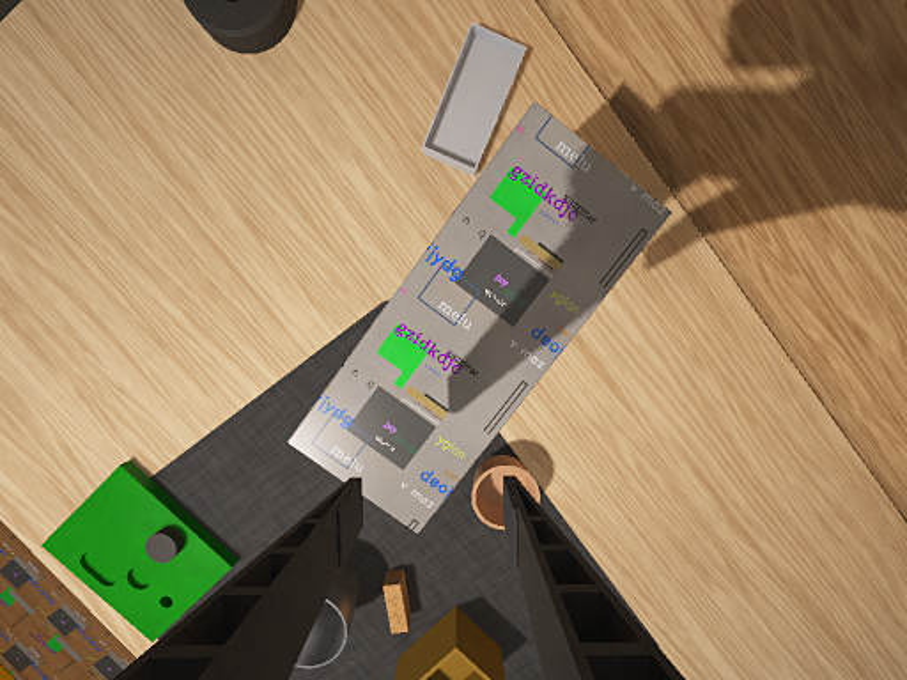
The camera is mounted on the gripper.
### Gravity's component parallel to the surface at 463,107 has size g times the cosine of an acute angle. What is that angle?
~90°.

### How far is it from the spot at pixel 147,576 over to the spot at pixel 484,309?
~45.1 centimetres.

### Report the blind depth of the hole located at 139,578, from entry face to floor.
~0.5 centimetres.

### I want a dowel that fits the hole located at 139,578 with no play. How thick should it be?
~2.5 centimetres.

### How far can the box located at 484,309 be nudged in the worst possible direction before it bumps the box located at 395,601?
~15.5 centimetres.

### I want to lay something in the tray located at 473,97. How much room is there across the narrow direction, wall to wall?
~4.8 centimetres.

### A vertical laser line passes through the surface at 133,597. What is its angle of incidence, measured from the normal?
~1°.

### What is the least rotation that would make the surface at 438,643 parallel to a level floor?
~90°.

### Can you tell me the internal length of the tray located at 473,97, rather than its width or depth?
~10.6 centimetres.

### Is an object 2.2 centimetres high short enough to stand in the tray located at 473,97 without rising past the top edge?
No.

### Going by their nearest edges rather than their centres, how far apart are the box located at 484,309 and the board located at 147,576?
~23.3 centimetres.

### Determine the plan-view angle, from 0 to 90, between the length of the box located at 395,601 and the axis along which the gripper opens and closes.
~83°.

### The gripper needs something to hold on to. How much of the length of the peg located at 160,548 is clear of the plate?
~0.9 centimetres.

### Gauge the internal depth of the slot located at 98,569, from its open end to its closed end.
~0.4 centimetres.

